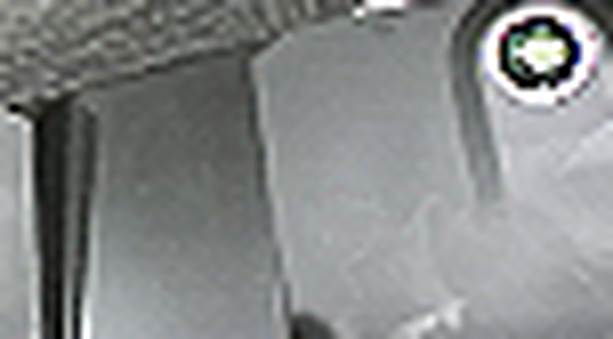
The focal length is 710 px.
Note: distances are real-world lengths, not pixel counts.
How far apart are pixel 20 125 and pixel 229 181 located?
0.181 meters

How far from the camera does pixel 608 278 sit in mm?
399

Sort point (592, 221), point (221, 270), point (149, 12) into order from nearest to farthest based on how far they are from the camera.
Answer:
point (592, 221) < point (221, 270) < point (149, 12)

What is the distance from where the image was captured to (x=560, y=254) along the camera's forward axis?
40.7 centimetres

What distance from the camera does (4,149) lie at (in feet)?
1.770

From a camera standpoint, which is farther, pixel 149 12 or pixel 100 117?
pixel 149 12

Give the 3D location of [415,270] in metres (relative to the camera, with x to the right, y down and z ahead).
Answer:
(0.061, 0.057, 0.430)

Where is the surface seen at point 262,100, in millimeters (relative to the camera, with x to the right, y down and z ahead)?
(-30, -46, 466)

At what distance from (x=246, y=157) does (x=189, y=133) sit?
50 millimetres

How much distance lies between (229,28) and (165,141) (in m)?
0.281

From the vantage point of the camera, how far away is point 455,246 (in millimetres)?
424

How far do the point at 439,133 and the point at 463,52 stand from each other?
0.163ft

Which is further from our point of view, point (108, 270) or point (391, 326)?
point (108, 270)

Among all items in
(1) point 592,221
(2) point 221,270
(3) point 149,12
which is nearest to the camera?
(1) point 592,221

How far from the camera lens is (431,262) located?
0.428 m

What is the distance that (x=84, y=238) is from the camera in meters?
0.543

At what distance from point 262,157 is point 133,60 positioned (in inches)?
14.61

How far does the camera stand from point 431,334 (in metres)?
0.426

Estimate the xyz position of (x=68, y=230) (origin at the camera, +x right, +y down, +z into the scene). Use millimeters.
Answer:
(-188, 49, 543)

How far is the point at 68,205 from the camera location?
54.6cm

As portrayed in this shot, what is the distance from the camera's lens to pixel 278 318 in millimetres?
491

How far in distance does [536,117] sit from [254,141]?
0.616ft
